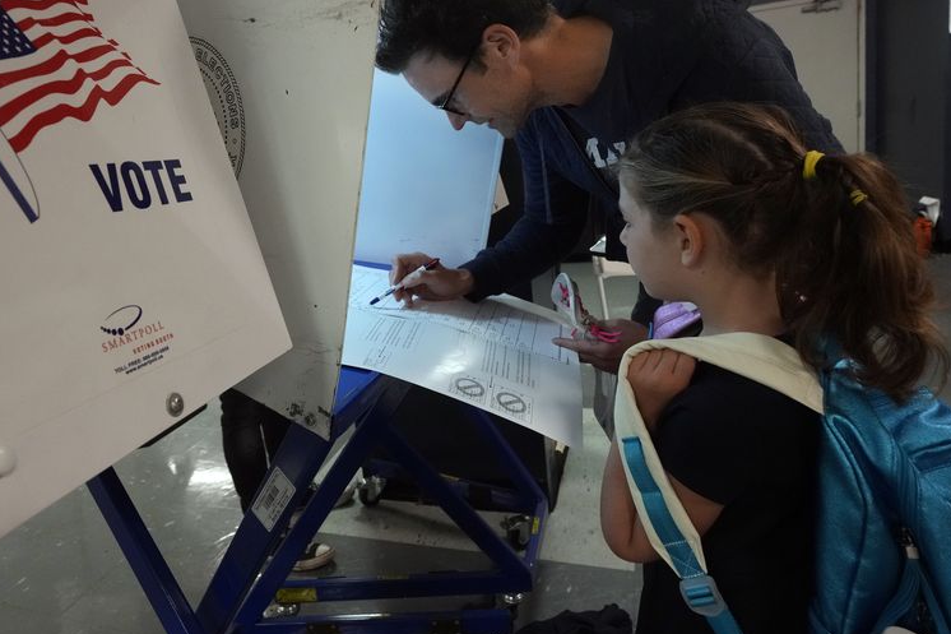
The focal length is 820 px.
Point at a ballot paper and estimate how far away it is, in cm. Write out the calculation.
Location: (469, 355)
Opposite edges: (349, 309), (581, 393)
Size in pixels = √((581 - 349)² + (393 - 309)²) = 247 px
Real size ≈ 37.7 cm
Depth = focal length × real size / size in pixels = 820 × 37.7 / 247 = 125.2 cm
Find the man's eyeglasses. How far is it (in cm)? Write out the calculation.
Location: (455, 84)
Opposite edges: (446, 111), (477, 42)
Size in pixels = √((477 - 446)² + (111 - 42)²) = 76 px
Real size ≈ 12.6 cm
Depth = focal length × real size / size in pixels = 820 × 12.6 / 76 = 135.9 cm
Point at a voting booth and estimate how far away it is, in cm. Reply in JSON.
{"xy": [288, 114], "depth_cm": 98.7}
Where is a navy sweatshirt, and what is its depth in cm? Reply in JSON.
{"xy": [636, 91], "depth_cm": 124.8}
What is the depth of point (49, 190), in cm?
73.7
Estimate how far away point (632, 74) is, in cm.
124.2
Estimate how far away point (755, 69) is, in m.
1.17
